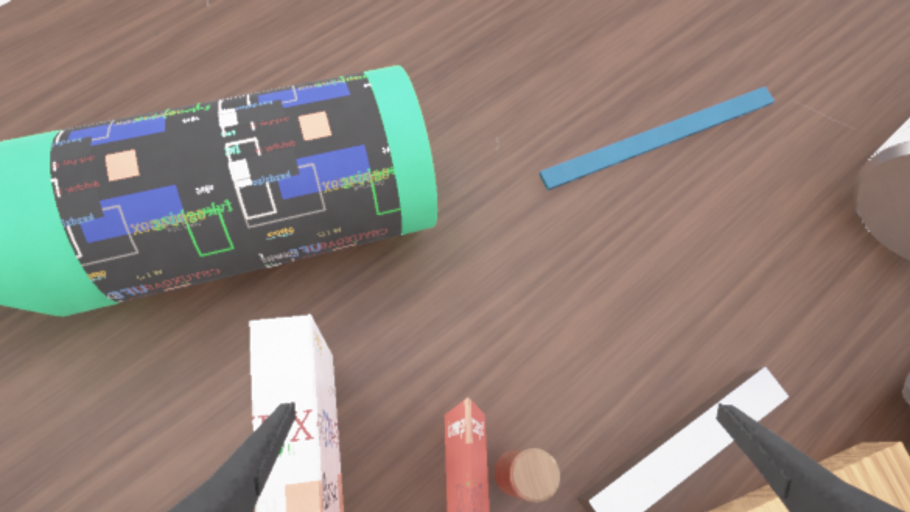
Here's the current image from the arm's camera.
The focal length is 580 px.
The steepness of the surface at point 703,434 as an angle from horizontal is 0°.
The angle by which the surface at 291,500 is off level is 0°.
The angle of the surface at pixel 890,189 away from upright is 0°.
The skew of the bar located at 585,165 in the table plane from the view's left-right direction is 25°.
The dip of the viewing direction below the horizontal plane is 69°.
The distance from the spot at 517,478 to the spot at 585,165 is 0.160 metres.
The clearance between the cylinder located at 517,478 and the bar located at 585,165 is 0.127 metres.
